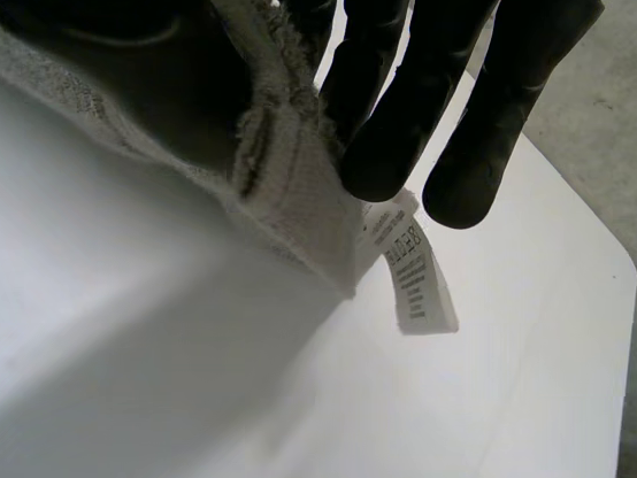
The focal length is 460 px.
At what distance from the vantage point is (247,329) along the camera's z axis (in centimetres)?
27.4

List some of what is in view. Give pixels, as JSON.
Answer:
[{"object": "white care label", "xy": [417, 278]}]

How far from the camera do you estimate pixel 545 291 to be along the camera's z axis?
491 millimetres

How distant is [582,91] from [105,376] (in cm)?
70.5

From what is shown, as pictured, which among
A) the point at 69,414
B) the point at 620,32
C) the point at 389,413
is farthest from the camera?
the point at 620,32

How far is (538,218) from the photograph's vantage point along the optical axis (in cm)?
58.5

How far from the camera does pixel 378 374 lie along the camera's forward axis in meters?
0.313

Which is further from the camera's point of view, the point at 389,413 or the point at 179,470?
the point at 389,413

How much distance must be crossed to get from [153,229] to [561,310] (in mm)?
432

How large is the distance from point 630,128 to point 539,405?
458mm

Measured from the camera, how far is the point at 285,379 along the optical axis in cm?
27.6

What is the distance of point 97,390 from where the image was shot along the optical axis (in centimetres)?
21.9

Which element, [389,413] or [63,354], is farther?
[389,413]

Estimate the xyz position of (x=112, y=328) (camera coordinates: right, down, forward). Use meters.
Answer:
(-0.106, 0.046, 0.233)

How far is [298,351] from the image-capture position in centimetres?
28.8

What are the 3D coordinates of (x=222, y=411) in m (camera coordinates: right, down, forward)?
(-0.052, 0.094, 0.247)

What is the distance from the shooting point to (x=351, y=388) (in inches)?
11.66

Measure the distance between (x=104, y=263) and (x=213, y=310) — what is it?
6.6 centimetres
